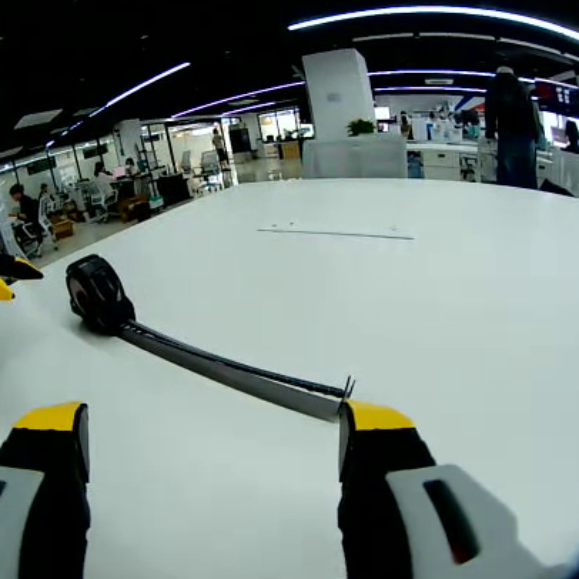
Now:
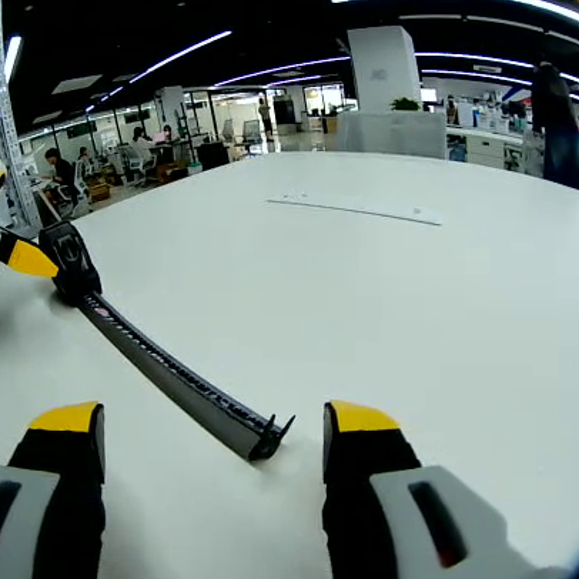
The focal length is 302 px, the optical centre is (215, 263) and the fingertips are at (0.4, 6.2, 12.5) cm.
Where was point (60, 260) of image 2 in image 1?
[98, 291]
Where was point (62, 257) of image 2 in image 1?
[100, 289]
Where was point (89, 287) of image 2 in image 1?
[124, 316]
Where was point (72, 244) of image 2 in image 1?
[110, 277]
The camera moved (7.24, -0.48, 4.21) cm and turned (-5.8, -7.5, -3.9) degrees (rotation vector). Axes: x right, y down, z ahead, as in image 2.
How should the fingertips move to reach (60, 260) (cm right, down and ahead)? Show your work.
Same point in image 1: (98, 291)
Lens distortion: too large to triangulate
Depth ≈ 28.5 cm
Right of the camera ≈ -16.1 cm
Down from the camera ≈ -0.4 cm
From the fingertips = (right, down, depth) - fingertips = (-16.1, -0.4, 28.5) - (0.4, 6.2, 12.5) = (-16.5, -6.6, 16.0) cm
Between the fingers? no
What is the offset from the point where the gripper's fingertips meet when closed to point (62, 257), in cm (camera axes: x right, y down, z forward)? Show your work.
Same point in image 1: (100, 289)
Lens distortion: too large to triangulate
Depth ≈ 28.6 cm
Right of the camera ≈ -16.0 cm
Down from the camera ≈ -0.7 cm
From the fingertips = (right, down, depth) - fingertips = (-16.0, -0.7, 28.6) - (0.4, 6.2, 12.5) = (-16.4, -6.9, 16.1) cm
Between the fingers? no
